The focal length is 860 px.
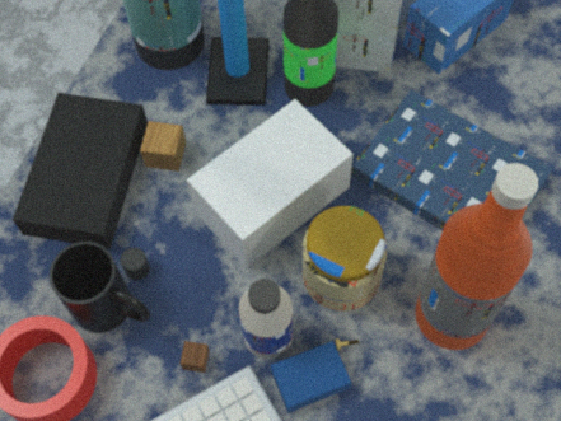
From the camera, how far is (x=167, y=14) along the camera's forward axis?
95.8 centimetres

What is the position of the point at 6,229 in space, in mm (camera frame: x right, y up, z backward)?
(-312, -22, -962)

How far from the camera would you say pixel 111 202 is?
36.56 inches

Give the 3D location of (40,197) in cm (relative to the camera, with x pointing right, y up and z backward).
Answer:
(-26.5, 1.4, -93.3)

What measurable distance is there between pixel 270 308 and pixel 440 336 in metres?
0.192

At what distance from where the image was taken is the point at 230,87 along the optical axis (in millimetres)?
1023

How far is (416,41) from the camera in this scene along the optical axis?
1.032 meters

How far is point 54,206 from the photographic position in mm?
928

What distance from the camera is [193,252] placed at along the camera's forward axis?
947 millimetres

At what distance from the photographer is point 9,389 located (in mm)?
867

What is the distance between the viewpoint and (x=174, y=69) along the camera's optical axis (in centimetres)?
105.3

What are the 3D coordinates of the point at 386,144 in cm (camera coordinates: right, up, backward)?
(11.9, 7.5, -97.6)

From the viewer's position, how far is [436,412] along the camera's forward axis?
2.847 feet
